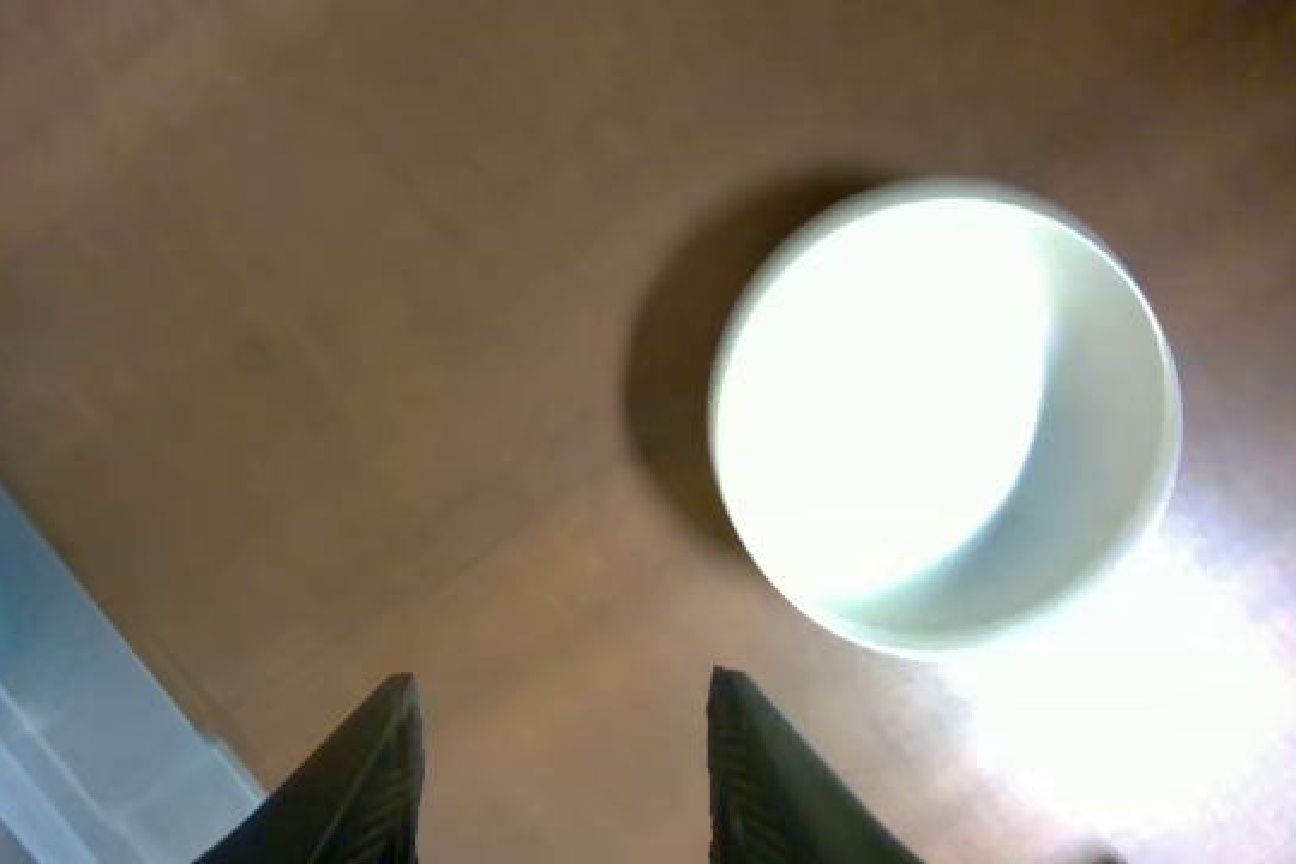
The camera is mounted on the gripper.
### Hey, how wide's the large white bowl @ (946, 416)?
A: 20.2 centimeters
B: 43.6 centimeters
C: 202.5 centimeters
D: 93.9 centimeters
A

### Along the viewing direction, how far away is the large white bowl @ (946, 416)?
A: 17.9 centimeters
B: 38.2 centimeters
B

